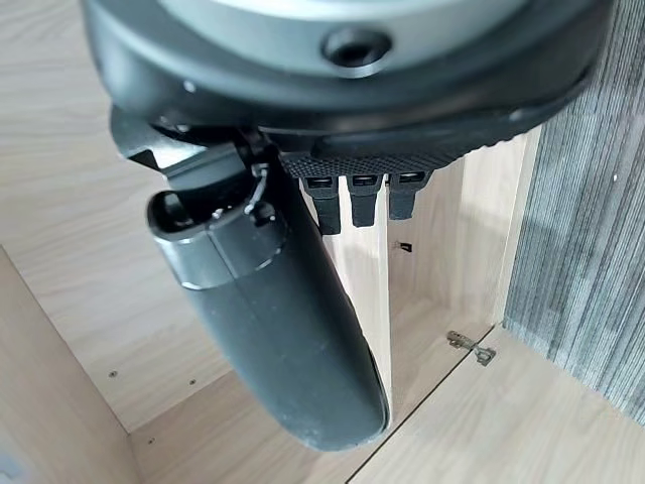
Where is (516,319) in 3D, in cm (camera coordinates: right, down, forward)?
(48.7, 16.5, 76.2)

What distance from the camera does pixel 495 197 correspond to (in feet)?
2.001

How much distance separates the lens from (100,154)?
443mm

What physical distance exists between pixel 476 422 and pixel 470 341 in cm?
17.7

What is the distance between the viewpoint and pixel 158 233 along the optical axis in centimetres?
6.1

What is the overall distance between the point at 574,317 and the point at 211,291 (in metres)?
0.853

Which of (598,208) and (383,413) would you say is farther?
(598,208)

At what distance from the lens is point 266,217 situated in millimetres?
63

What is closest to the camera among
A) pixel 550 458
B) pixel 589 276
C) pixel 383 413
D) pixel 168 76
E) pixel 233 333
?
pixel 168 76

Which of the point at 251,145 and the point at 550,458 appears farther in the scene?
the point at 550,458

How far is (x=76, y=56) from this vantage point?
0.398 meters

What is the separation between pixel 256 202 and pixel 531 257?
80.1cm

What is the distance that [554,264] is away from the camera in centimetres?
66.2

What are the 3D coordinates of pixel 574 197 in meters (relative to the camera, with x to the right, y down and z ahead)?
(0.491, -0.108, 0.589)

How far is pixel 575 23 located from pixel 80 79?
1.810 feet

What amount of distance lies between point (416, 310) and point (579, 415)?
0.349 m

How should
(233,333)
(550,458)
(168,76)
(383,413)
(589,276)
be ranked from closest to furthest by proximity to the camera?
1. (168,76)
2. (233,333)
3. (383,413)
4. (550,458)
5. (589,276)

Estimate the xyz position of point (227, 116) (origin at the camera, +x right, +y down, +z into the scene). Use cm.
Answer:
(-1.6, -2.3, 5.2)

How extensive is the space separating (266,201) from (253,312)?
0.024m

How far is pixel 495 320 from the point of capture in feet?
2.359

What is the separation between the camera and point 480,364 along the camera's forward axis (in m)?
0.637

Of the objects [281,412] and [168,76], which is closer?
[168,76]

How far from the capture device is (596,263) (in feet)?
1.985
